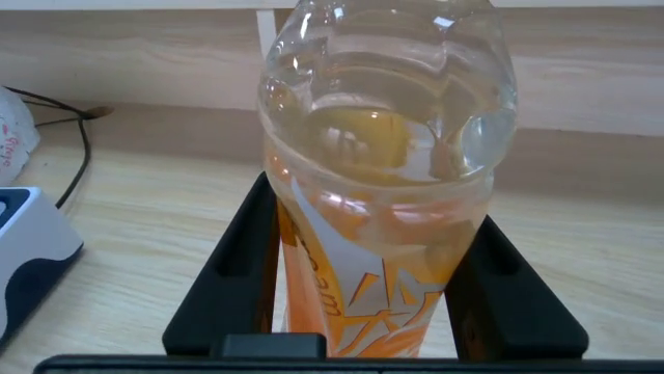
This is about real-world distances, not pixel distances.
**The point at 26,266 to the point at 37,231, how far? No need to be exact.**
3 cm

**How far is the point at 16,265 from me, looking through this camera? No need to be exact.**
25 cm

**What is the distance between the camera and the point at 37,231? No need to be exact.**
26 cm

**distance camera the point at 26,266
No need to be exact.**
25 cm

